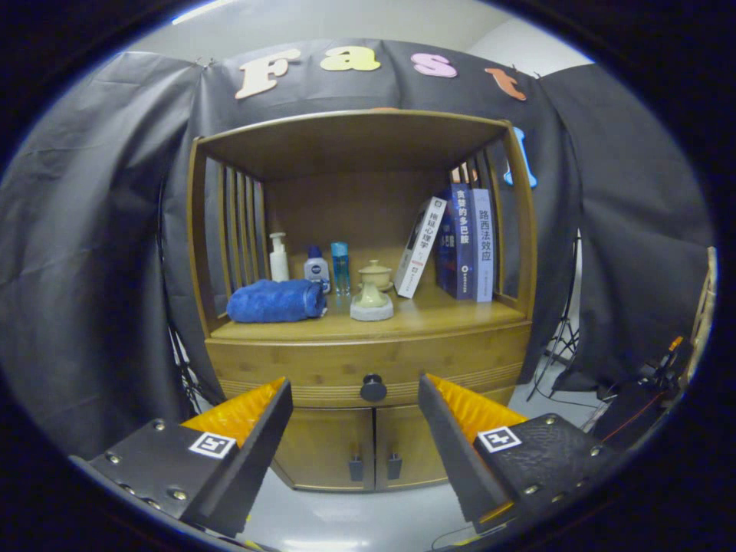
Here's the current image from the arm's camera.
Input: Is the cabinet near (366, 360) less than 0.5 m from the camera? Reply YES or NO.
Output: YES.
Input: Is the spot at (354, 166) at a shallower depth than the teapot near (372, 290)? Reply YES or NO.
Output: NO.
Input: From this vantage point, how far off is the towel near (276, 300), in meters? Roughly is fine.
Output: 0.40
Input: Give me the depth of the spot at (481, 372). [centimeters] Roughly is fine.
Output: 35
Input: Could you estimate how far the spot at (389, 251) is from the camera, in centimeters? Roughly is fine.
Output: 70
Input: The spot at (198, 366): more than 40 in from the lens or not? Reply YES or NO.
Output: NO.
